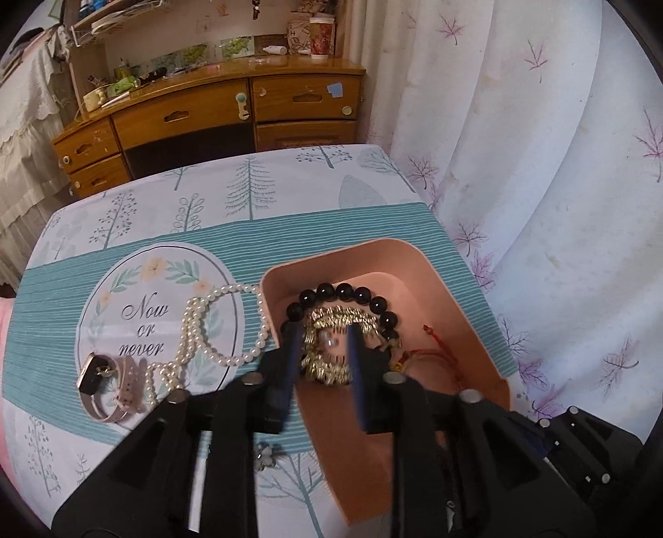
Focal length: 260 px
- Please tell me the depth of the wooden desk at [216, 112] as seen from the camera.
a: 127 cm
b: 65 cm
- b
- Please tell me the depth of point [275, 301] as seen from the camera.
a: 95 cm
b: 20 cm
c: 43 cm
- b
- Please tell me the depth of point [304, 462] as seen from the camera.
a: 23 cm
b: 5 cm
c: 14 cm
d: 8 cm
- c
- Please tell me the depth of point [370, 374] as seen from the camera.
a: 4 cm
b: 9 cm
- b
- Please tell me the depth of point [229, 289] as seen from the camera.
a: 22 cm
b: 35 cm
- a
